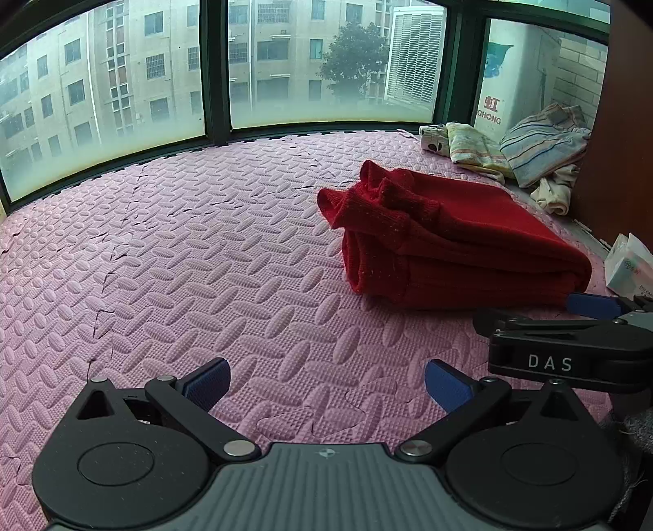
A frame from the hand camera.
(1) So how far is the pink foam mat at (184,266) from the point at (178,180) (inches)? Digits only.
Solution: 9.4
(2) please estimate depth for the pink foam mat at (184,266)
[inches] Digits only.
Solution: 10.6
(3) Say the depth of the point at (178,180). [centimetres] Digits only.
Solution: 42.3
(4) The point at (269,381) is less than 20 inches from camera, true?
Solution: yes
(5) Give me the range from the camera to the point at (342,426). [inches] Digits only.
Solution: 6.5
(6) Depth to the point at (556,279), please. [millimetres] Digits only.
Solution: 224
